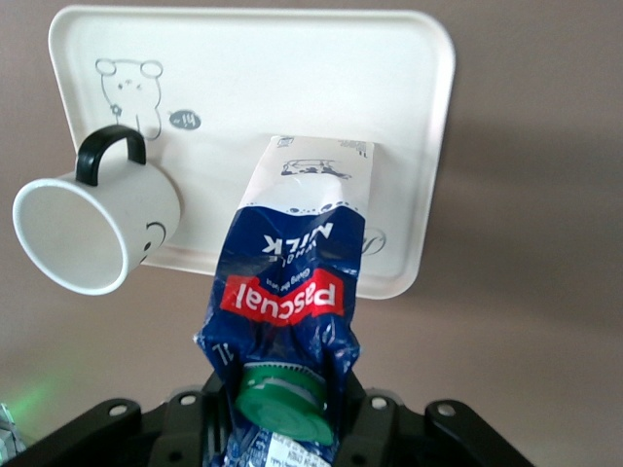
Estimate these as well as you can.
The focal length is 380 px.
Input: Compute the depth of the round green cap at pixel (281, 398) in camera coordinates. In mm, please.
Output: About 122 mm from the camera.
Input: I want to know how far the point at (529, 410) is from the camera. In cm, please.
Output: Roughly 36.3 cm.
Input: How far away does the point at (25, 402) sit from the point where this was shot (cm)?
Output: Approximately 55.7 cm.
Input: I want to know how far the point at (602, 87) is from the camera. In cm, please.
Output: Looks like 23.6 cm.
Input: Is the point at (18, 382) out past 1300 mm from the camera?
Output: No.
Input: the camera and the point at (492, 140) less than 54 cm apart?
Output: Yes.
